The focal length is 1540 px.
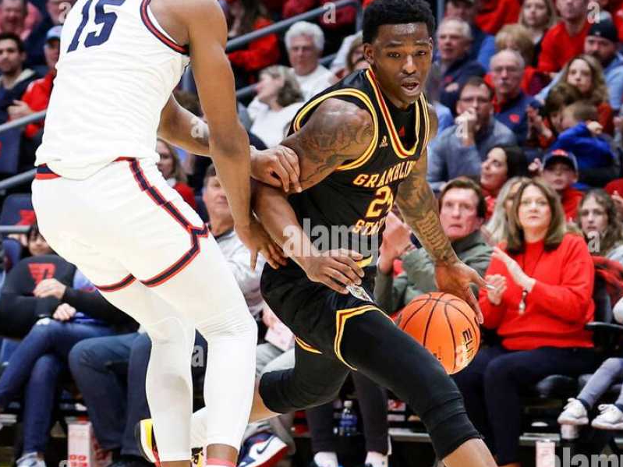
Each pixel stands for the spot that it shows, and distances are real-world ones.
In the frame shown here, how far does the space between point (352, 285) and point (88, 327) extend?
4535 millimetres

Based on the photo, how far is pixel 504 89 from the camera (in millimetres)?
9912

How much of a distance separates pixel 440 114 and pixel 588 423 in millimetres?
2986

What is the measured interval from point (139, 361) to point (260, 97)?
10.5 ft

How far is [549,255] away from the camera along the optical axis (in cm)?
770

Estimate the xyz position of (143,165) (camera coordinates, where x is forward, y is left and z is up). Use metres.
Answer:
(4.46, 0.48, 0.20)

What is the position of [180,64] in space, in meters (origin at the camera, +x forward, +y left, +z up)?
(4.55, 0.38, 0.50)

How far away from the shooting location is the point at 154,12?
4486mm

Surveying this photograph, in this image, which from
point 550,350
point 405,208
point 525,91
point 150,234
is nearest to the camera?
point 150,234

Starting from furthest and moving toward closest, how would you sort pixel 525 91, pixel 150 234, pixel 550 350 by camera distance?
pixel 525 91 > pixel 550 350 > pixel 150 234

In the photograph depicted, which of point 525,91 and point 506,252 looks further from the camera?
point 525,91

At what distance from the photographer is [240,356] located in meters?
4.51

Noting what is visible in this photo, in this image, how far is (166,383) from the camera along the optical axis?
4728 mm

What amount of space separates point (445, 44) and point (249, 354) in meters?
6.29

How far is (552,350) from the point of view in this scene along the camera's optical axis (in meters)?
7.53

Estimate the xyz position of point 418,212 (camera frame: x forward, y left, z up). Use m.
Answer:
(5.18, -0.36, 0.07)

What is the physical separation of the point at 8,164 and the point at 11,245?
1.89 m

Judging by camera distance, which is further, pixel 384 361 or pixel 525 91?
pixel 525 91

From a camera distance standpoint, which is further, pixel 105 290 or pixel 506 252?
pixel 506 252

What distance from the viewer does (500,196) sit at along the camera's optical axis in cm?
798

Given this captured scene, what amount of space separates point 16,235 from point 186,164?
1194mm

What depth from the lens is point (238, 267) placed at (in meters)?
8.36

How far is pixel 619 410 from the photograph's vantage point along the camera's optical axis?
23.9 ft
